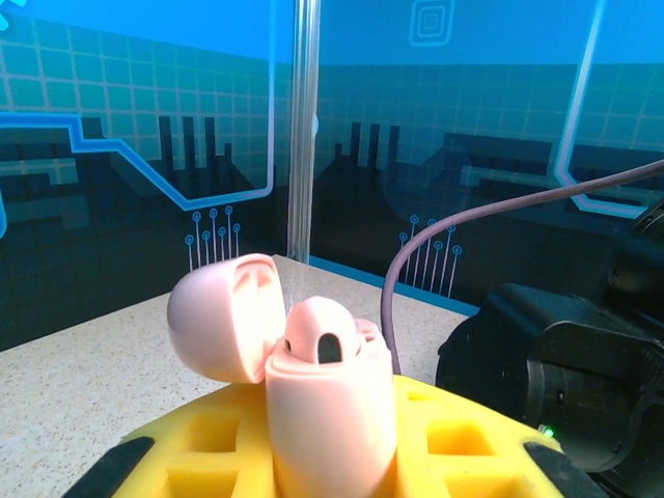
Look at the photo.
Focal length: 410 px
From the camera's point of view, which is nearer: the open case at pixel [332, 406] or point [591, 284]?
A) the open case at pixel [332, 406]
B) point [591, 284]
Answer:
A
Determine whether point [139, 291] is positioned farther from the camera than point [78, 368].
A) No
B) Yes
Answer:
B
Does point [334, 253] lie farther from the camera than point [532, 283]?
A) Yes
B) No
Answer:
A
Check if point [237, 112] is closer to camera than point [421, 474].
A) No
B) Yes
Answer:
A
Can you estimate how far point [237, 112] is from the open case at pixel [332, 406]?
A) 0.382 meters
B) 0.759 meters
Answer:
B
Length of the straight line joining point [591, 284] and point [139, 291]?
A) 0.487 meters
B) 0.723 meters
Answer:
B
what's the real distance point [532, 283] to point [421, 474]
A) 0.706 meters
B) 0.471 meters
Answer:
A
